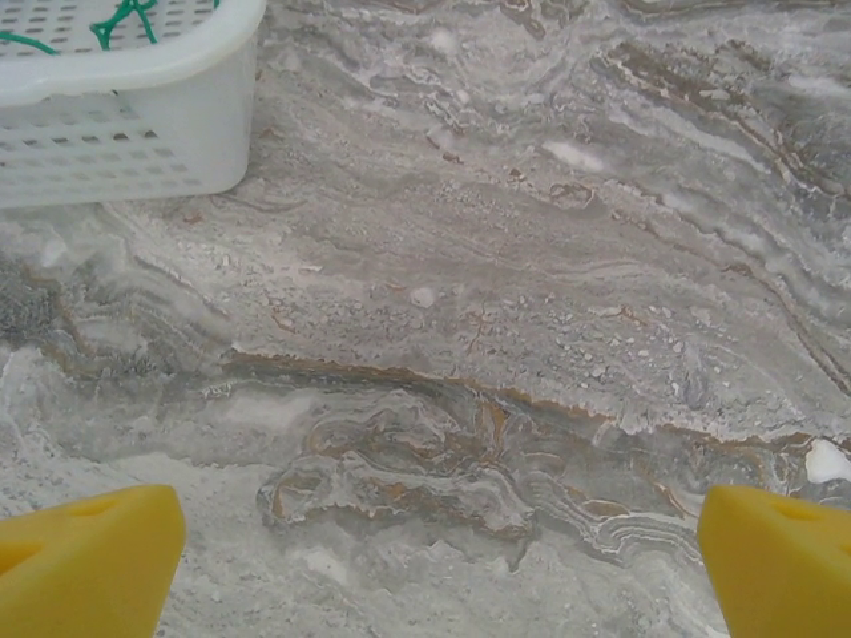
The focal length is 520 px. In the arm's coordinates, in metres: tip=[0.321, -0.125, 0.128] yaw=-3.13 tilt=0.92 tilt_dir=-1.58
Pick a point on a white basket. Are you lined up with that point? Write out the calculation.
White basket: pixel (140, 120)
Where the gripper would land if lowered straight down: (430, 552)
Error right in the picture: about -0.104 m
Error up in the picture: about 0.135 m
Picture right, in the arm's axes = (cos(yaw), sin(yaw)) = (cos(-3.13), sin(-3.13)) = (-1.000, -0.012)
Picture up, in the arm's axes = (-sin(yaw), cos(yaw)) = (0.012, -1.000)
Move = error right * picture right + error up * picture up = -0.104 * (-1.000, -0.012) + 0.135 * (0.012, -1.000) = (0.106, -0.134) m
Target = tip + move = (0.321, -0.125) + (0.106, -0.134) = (0.427, -0.259) m
Length of the move = sqrt(0.106^2 + (-0.134)^2) = 0.171 m
Lined up (within 0.02 m)? 0.171 >= 0.02, so no
